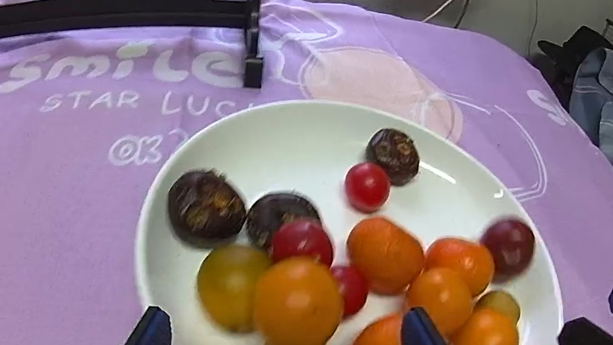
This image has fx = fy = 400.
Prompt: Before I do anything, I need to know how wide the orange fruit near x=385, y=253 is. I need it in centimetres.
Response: 4.2 cm

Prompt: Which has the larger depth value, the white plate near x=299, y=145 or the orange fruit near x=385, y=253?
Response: The white plate

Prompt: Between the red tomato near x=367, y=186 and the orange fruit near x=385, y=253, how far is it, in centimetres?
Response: 6.2 cm

